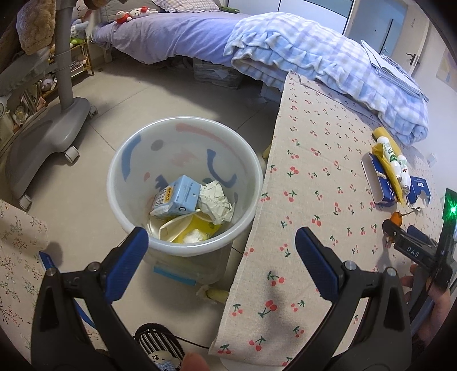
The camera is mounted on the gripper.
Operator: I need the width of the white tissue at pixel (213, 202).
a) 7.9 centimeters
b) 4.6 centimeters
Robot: b) 4.6 centimeters
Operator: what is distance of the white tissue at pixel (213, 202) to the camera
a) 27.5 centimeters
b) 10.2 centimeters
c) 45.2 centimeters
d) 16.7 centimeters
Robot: a) 27.5 centimeters
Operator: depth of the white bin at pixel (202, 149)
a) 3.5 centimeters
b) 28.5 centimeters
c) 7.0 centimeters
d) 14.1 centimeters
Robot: b) 28.5 centimeters
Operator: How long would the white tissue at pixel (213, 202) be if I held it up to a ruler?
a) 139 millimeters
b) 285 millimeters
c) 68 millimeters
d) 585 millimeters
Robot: c) 68 millimeters
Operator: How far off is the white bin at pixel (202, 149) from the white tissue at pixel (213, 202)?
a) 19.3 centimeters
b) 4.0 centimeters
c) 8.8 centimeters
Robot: c) 8.8 centimeters
